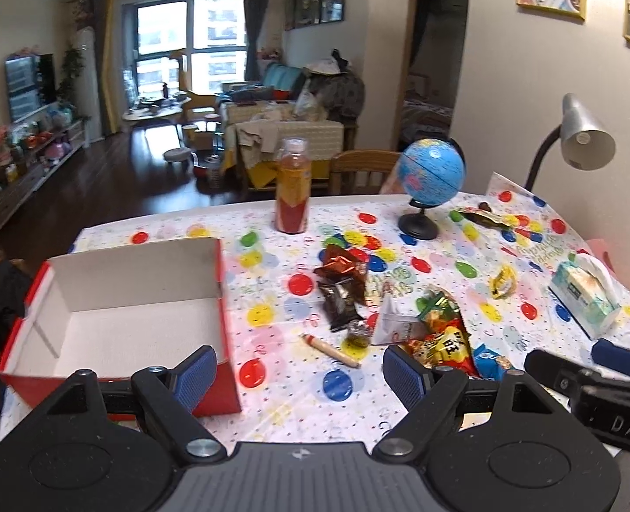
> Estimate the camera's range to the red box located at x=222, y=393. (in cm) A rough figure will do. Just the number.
30
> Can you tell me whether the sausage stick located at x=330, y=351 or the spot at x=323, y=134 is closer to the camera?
sausage stick located at x=330, y=351
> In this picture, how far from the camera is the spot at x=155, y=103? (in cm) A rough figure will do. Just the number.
314
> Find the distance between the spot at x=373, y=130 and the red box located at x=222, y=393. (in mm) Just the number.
2279
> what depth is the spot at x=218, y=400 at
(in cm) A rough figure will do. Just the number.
31
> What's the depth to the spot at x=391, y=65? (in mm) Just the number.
1984
